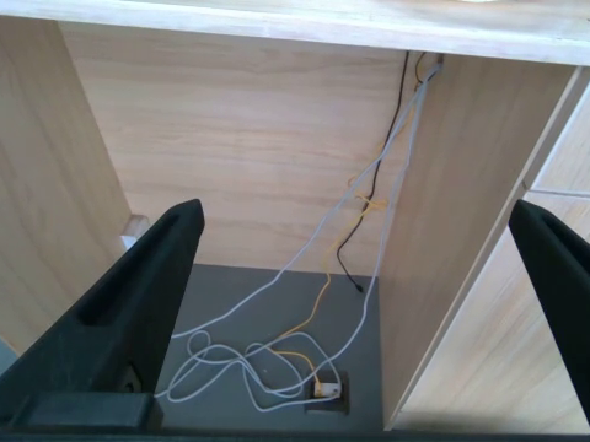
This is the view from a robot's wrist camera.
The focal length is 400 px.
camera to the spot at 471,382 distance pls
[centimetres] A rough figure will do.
Depth: 71 centimetres.
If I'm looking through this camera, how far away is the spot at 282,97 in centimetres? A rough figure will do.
That's 92 centimetres.
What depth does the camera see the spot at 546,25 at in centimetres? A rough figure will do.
That's 31 centimetres.
